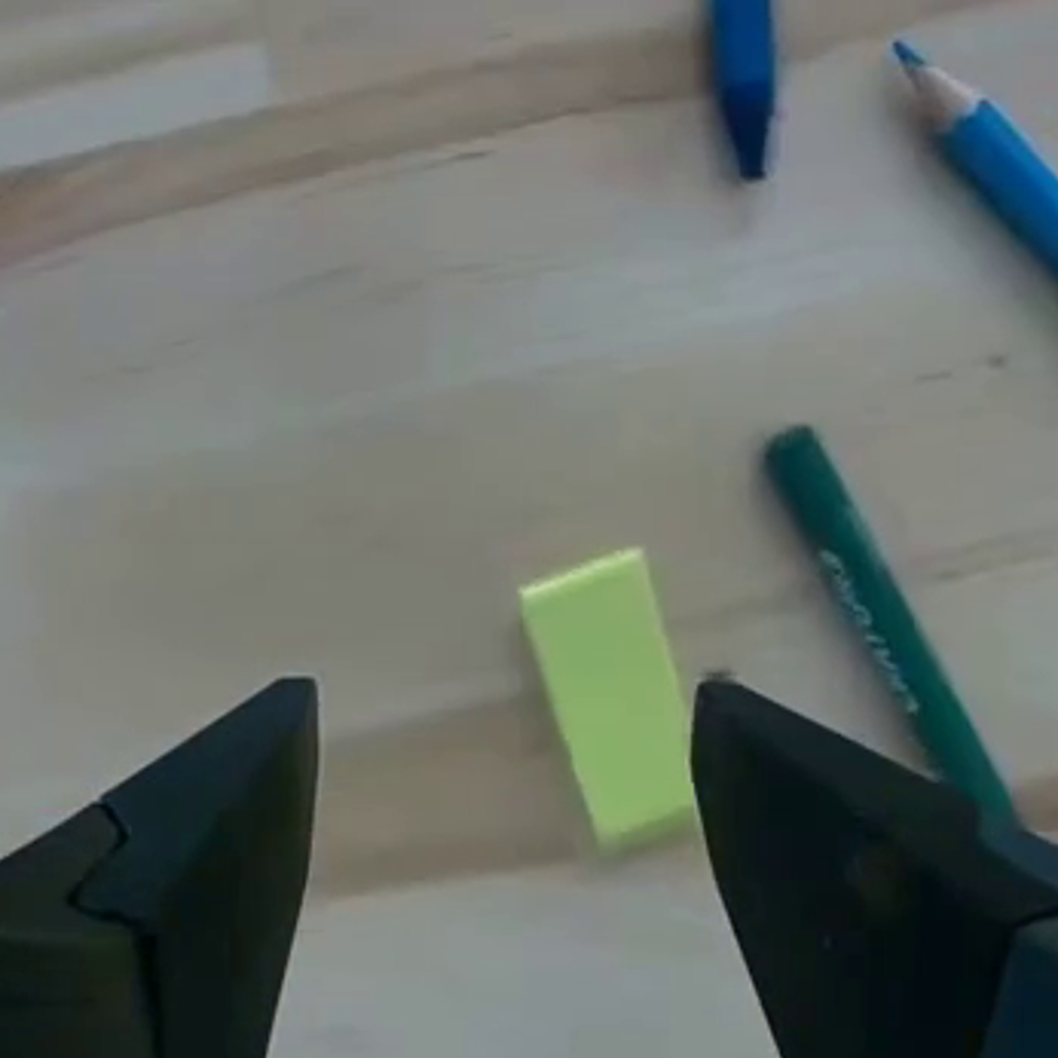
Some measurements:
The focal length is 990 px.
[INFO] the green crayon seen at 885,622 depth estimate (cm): 15.7
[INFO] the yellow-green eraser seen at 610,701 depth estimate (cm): 16.1
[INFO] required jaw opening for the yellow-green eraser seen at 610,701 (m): 0.022
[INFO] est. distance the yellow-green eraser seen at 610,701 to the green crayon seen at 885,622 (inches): 1.8
